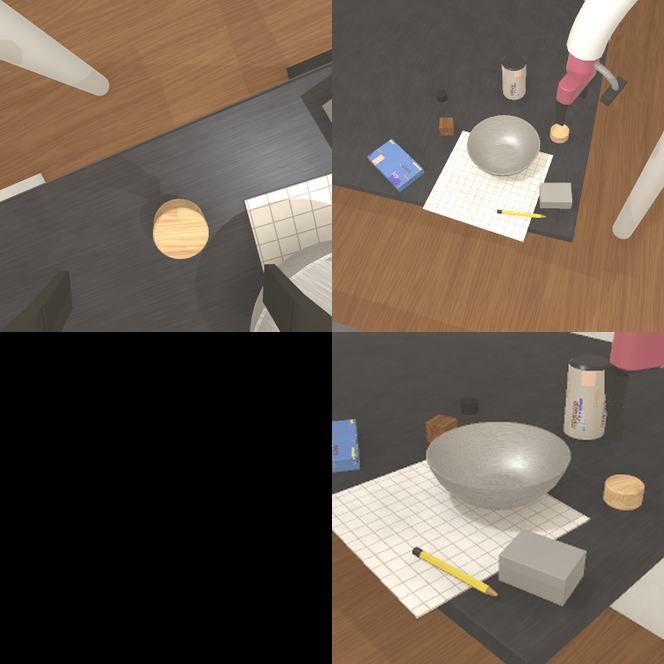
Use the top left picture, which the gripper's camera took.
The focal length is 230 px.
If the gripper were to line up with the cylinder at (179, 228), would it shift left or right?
From what I can see, right.
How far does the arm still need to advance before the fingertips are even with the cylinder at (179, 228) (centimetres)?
7.9 cm along the approach axis.
